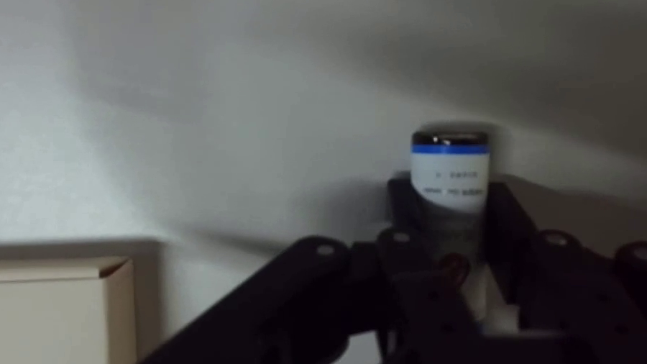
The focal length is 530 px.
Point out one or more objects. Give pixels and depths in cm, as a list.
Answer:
- blue-banded bottle (451, 173): 15.0 cm

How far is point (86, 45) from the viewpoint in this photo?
16.6 centimetres

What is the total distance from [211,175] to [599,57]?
130mm

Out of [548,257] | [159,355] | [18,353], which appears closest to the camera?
[159,355]

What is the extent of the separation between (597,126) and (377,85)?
0.073 meters

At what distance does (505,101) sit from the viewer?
0.167 meters

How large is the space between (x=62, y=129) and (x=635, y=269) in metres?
0.163

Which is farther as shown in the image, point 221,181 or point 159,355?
point 221,181

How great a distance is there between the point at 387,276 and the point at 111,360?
0.306 feet

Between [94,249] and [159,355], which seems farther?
[94,249]

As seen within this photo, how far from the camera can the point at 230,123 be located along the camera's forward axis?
168 millimetres

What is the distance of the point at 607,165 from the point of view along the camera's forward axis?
0.168 meters

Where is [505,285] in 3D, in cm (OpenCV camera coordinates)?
(4.8, 2.7, 13.7)

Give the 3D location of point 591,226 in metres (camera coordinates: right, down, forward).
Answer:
(0.088, 0.015, 0.169)

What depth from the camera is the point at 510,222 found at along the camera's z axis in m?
0.137

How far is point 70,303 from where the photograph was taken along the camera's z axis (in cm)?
15.4

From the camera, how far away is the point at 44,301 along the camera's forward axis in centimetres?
15.4

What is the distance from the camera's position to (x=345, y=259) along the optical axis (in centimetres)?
11.8
